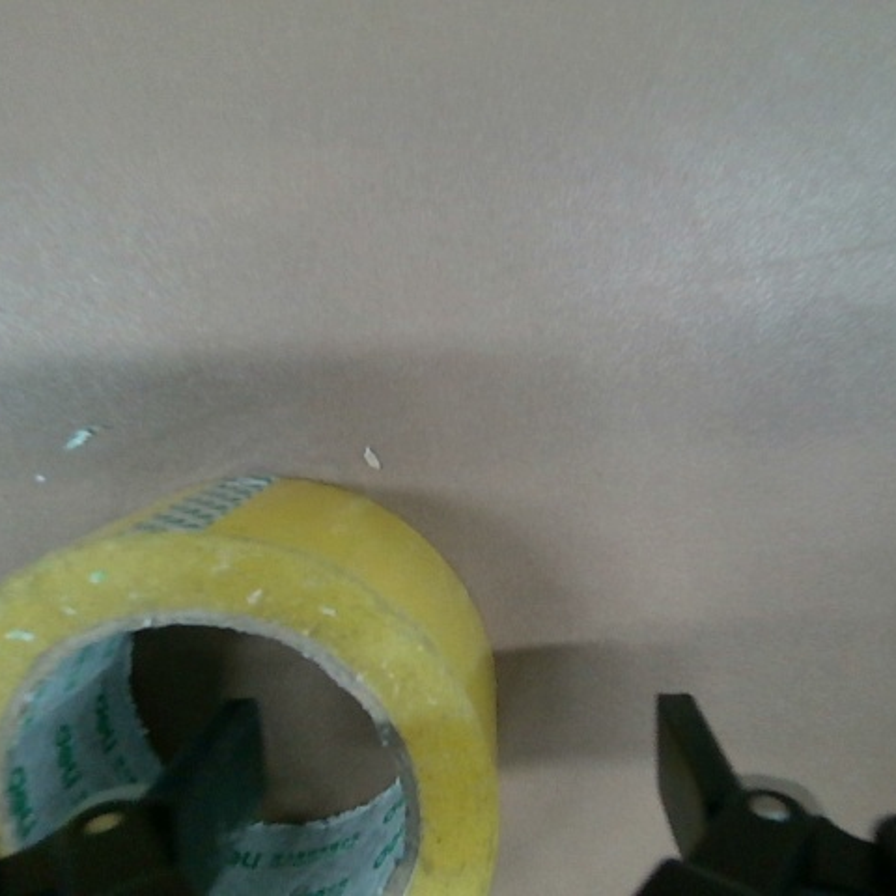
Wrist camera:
Tell the distance of the fingers tips to the tape. (Unit: cm) Digits only.
8.7
